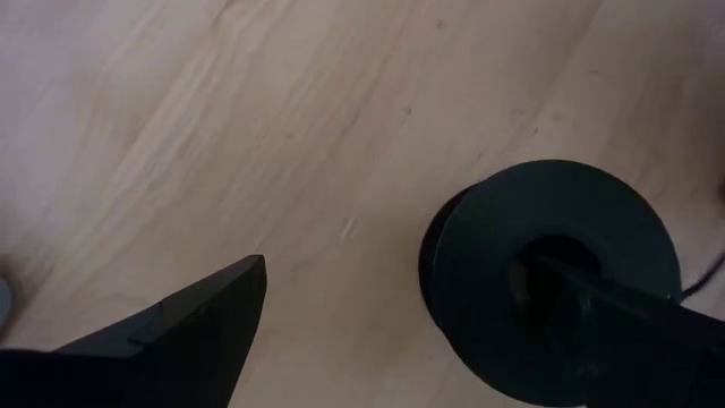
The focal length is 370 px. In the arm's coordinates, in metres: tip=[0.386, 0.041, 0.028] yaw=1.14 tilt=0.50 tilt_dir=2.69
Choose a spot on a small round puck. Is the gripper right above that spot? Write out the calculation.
Small round puck: at (487, 255)
Going straight down, the gripper lands at: (392, 269)
Offset right in the image ≈ 0.024 m
Offset up in the image ≈ 0.005 m
Image right, in the arm's axes = (cos(yaw), sin(yaw)) = (cos(1.14), sin(1.14)) = (0.418, 0.909)
Image up, in the arm's axes = (-sin(yaw), cos(yaw)) = (-0.909, 0.418)
Move = offset right × image right + offset up × image up = 0.024 × (0.418, 0.909) + 0.005 × (-0.909, 0.418) = (0.005, 0.024) m
Target = tip + move = (0.386, 0.041) + (0.005, 0.024) = (0.391, 0.065) m
Length of the move = √(0.005² + 0.024²) = 0.025 m
Lined up (within 0.02 m)? 0.025 ≥ 0.02, so no
